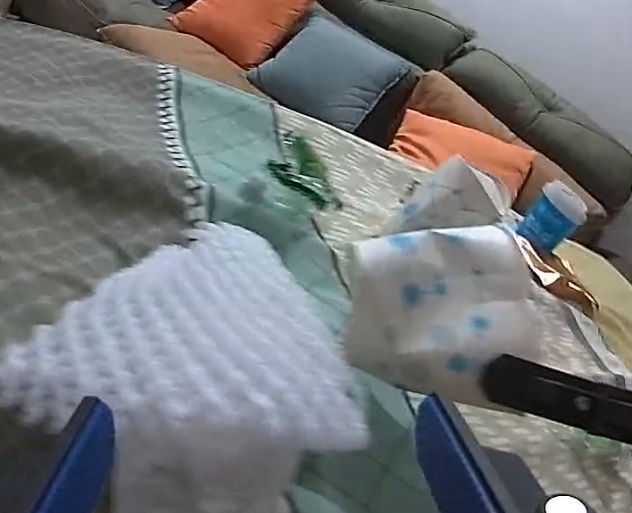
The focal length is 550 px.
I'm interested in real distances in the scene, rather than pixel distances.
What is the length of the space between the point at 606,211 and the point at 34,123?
156.8 cm

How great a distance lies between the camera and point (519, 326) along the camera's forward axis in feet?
0.637

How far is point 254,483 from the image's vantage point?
0.133m

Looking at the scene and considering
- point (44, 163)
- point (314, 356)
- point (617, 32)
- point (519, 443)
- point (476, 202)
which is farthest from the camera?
point (617, 32)

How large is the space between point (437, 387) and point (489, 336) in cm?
2.6

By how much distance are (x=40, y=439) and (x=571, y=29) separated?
189.5 cm

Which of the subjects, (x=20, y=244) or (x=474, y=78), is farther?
(x=474, y=78)

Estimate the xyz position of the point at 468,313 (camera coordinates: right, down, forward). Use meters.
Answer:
(0.057, 0.021, 0.198)

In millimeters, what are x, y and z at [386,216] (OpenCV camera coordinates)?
(51, -29, 395)

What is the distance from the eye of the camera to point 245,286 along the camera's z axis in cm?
17.2

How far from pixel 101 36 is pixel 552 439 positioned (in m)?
1.621

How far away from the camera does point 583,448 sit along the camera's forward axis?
29.1 cm

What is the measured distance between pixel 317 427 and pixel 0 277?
0.108 m

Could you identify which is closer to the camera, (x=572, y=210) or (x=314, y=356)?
(x=314, y=356)

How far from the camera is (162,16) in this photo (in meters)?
1.680

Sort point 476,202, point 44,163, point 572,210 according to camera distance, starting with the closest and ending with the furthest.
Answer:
1. point 44,163
2. point 476,202
3. point 572,210

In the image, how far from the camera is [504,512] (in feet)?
0.252

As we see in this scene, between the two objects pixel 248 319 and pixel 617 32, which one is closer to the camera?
pixel 248 319

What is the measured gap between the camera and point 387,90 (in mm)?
1575

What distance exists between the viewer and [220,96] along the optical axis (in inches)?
14.60

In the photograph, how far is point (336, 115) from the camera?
60.85 inches

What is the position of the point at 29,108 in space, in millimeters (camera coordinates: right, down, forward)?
(-134, -71, 229)

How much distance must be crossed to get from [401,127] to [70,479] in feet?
5.044
